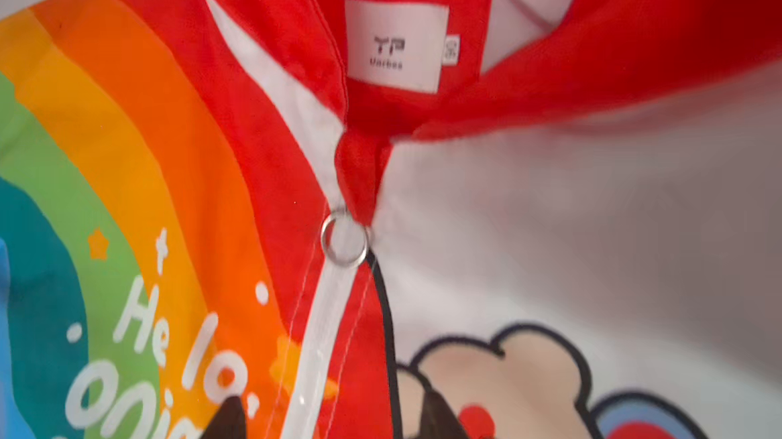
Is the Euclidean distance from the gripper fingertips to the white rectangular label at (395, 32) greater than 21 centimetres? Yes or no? no
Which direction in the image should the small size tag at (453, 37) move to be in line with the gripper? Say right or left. left
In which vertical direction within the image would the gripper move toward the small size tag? up
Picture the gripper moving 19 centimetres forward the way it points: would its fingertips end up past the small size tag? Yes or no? yes
